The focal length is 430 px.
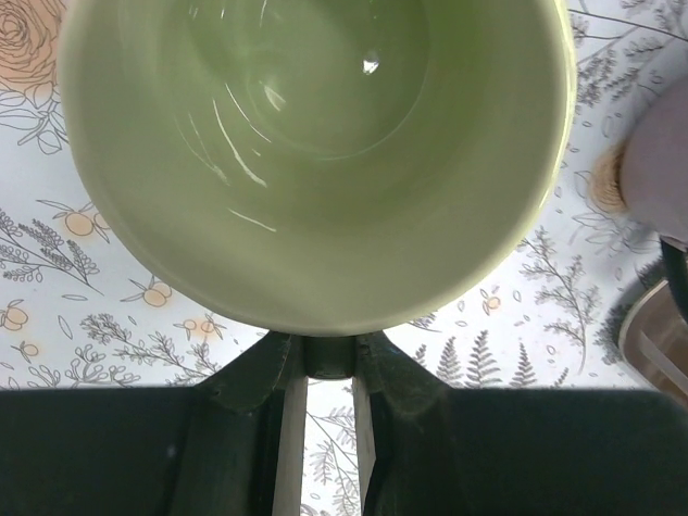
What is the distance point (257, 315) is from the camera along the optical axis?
97 mm

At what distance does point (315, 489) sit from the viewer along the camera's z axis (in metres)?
0.287

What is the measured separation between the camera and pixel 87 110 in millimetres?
79

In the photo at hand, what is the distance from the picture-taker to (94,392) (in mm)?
33

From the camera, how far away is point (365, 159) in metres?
0.150

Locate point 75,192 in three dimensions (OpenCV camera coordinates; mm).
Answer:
(-117, -29, 182)

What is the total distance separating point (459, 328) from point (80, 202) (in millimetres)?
204

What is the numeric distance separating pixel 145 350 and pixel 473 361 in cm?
18.8

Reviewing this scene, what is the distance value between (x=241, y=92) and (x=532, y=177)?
0.106 metres

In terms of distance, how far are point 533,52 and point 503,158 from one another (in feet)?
0.070

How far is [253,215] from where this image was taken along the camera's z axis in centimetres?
12.1

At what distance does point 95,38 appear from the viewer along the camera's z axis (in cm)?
7.7

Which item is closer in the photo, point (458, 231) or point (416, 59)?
point (458, 231)

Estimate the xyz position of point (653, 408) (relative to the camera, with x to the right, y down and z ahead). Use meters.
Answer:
(0.024, 0.012, 0.033)

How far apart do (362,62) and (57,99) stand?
0.122 metres

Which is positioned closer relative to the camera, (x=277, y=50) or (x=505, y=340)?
(x=277, y=50)

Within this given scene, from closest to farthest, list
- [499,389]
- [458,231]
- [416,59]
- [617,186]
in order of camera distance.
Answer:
[499,389], [458,231], [416,59], [617,186]

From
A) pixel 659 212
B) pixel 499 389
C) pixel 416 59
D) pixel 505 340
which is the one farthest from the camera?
pixel 505 340

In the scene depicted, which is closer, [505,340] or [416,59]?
[416,59]

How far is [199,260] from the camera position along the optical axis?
9.7cm

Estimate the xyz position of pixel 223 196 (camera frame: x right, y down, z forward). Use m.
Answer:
(-0.034, -0.017, 0.119)

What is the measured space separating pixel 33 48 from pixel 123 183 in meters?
0.119

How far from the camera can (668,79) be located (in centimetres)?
20.4
